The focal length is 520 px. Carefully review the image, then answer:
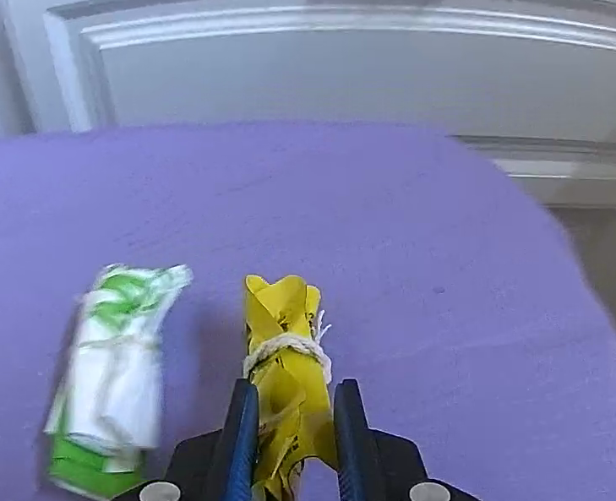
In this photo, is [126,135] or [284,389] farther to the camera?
[126,135]

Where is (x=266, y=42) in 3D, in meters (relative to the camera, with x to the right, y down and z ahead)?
(-0.037, -0.189, 0.448)

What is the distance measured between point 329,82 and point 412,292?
0.331m

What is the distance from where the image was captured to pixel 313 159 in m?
0.271

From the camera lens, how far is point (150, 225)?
231 millimetres

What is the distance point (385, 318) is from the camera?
187 millimetres

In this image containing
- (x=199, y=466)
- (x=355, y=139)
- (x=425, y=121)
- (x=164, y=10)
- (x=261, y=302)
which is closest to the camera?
(x=199, y=466)

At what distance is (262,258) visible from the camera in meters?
0.213

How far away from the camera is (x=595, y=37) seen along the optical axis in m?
0.437

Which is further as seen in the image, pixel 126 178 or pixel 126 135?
pixel 126 135

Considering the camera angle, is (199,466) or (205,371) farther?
(205,371)

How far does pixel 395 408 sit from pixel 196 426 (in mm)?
63

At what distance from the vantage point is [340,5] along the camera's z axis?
1.405 feet

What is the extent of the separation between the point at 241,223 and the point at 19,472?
0.140m

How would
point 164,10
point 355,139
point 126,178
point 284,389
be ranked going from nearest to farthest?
point 284,389
point 126,178
point 355,139
point 164,10

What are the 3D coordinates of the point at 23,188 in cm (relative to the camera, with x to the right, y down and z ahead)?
(-15.9, -3.6, 26.0)

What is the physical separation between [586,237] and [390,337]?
60.9 cm

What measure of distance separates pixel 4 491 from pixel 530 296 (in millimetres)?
204

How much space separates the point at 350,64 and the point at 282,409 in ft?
1.333

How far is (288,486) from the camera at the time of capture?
0.106 m

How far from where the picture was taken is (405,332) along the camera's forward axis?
18.1 cm

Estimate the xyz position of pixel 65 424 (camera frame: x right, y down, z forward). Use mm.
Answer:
(-70, 50, 134)

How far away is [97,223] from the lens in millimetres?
234
